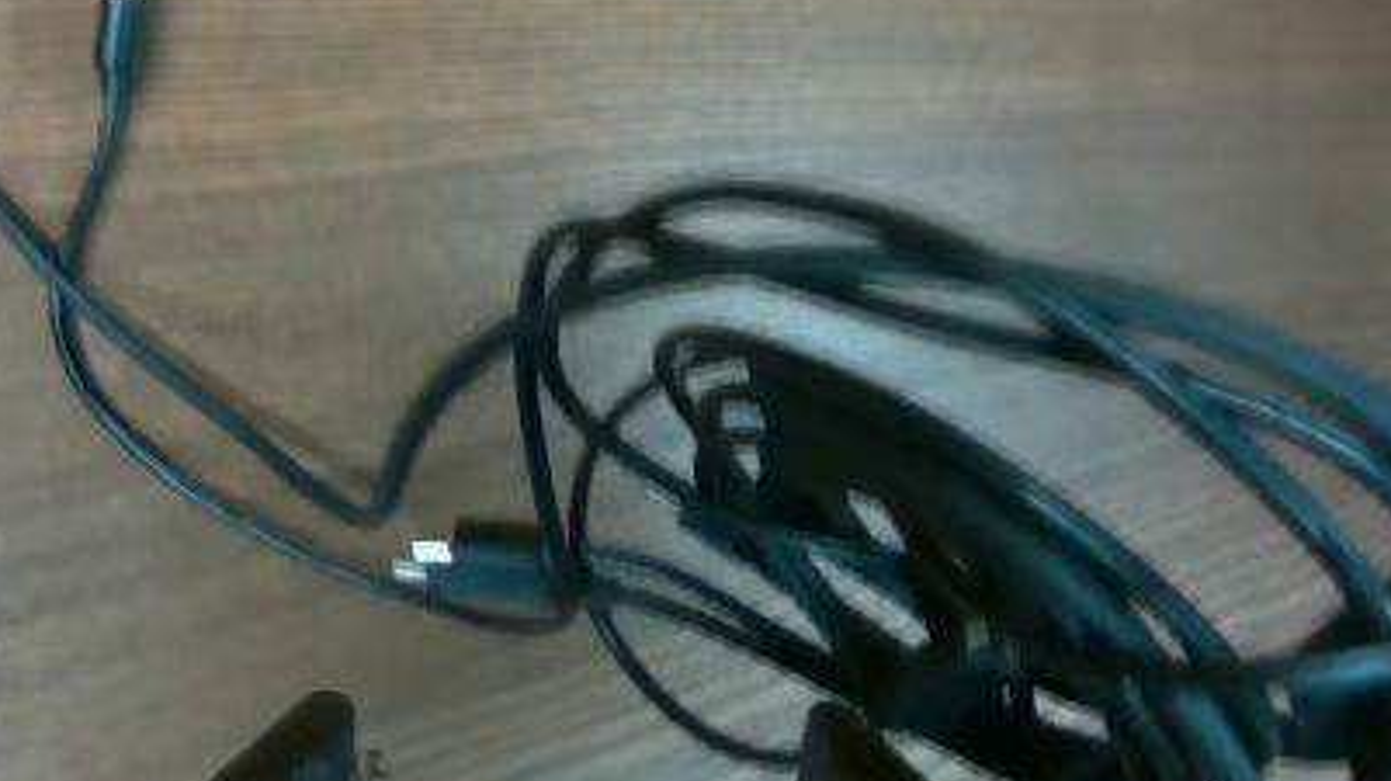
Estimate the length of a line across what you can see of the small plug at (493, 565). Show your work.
Real size ≈ 3.4 cm
Edges: (411, 558), (546, 571)
Apparent size = √((546 − 411)² + (571 − 558)²) = 136 px
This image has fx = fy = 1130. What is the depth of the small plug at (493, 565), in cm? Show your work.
Depth = focal length × real size ÷ apparent size = 1130 × 3.4 ÷ 136 = 28.2 cm
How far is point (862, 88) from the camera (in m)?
0.33
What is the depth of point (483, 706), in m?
0.26
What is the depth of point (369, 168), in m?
0.26
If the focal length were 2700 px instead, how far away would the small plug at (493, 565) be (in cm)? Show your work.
Depth = focal length × real size ÷ apparent size = 2700 × 3.4 ÷ 136 = 67.5 cm
